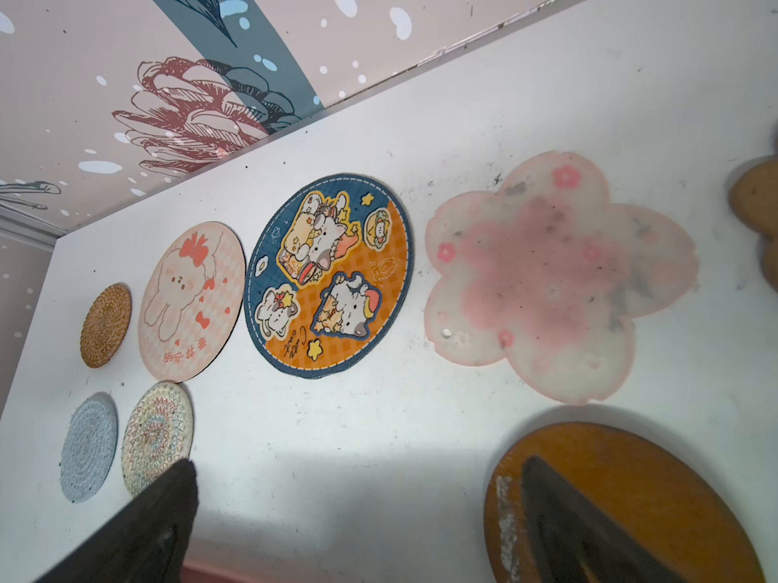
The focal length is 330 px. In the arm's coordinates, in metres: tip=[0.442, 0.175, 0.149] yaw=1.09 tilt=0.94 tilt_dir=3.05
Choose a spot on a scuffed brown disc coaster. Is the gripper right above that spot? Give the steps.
Scuffed brown disc coaster: at (601, 474)
Spot straight below the gripper: (458, 450)
Error right in the picture ≈ 0.074 m
Error up in the picture ≈ -0.008 m
Picture right, in the arm's axes = (cos(yaw), sin(yaw)) = (cos(1.09), sin(1.09)) = (0.462, 0.887)
Picture up, in the arm's axes = (-sin(yaw), cos(yaw)) = (-0.887, 0.462)
Move = error right · picture right + error up · picture up = 0.074 · (0.462, 0.887) + (-0.008) · (-0.887, 0.462) = (0.041, 0.062) m
Target = tip + move = (0.442, 0.175) + (0.041, 0.062) = (0.483, 0.237) m
Distance to move = √(0.041² + 0.062²) = 0.074 m
Lined up (within 0.02 m)? 0.074 ≥ 0.02, so no
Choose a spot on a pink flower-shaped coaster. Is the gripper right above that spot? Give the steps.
Pink flower-shaped coaster: at (556, 264)
Spot straight below the gripper: (458, 450)
Error right in the picture ≈ 0.074 m
Error up in the picture ≈ 0.105 m
Picture right, in the arm's axes = (cos(yaw), sin(yaw)) = (cos(1.09), sin(1.09)) = (0.462, 0.887)
Picture up, in the arm's axes = (-sin(yaw), cos(yaw)) = (-0.887, 0.462)
Move = error right · picture right + error up · picture up = 0.074 · (0.462, 0.887) + 0.105 · (-0.887, 0.462) = (-0.059, 0.114) m
Target = tip + move = (0.442, 0.175) + (-0.059, 0.114) = (0.383, 0.289) m
Distance to move = √((-0.059)² + 0.114²) = 0.128 m
Lined up (within 0.02 m)? 0.128 ≥ 0.02, so no
